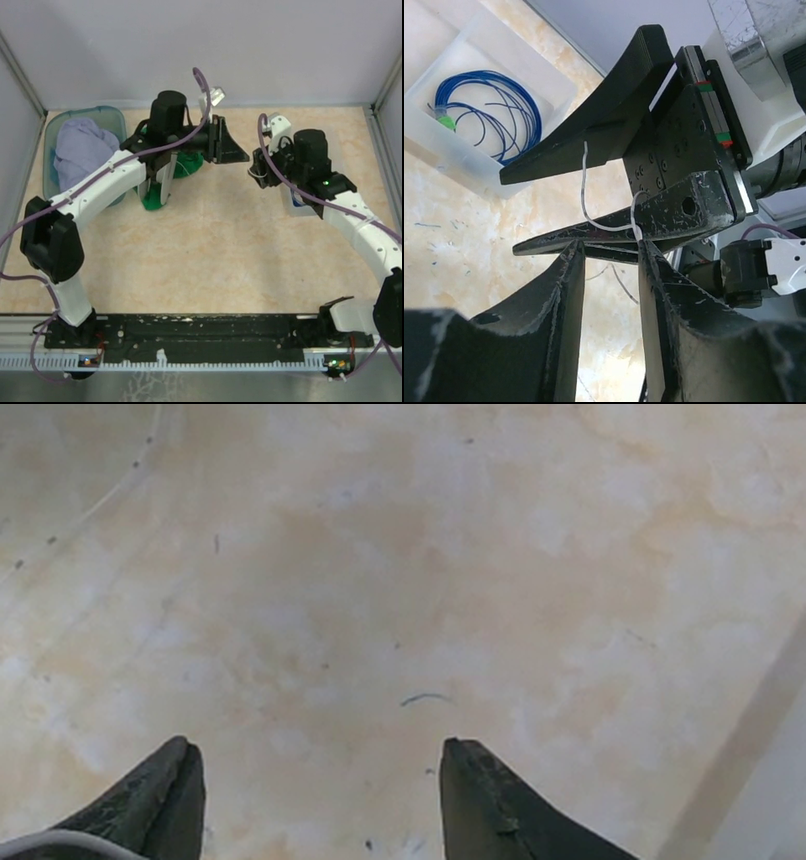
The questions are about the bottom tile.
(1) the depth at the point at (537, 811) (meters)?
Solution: 0.109 meters
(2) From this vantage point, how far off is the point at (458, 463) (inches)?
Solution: 14.5 inches
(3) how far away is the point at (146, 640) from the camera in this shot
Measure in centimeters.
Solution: 34.9 centimeters
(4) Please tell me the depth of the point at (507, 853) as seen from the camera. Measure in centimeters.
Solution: 9.6 centimeters
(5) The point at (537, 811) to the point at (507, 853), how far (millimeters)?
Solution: 15 millimeters
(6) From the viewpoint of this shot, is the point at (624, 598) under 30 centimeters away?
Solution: nope
